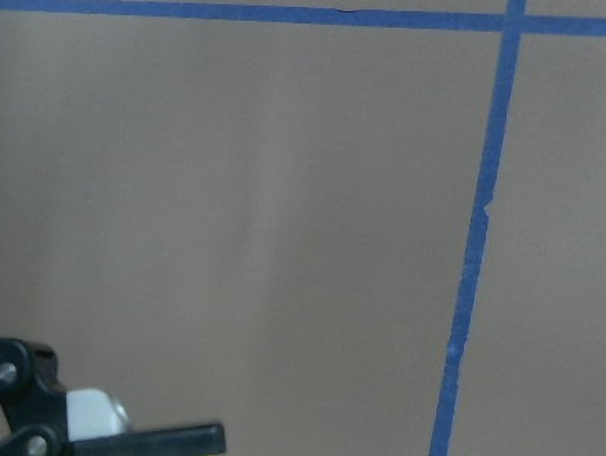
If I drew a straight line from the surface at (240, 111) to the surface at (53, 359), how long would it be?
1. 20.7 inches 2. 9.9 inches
2
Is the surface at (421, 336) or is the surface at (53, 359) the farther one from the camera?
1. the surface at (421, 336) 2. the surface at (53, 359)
1
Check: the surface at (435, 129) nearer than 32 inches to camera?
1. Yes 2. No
1
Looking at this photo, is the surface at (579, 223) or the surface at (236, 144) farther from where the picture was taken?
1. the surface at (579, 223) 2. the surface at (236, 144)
2
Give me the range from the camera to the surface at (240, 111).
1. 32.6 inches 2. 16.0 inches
2
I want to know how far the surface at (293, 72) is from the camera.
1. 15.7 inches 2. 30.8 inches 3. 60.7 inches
1
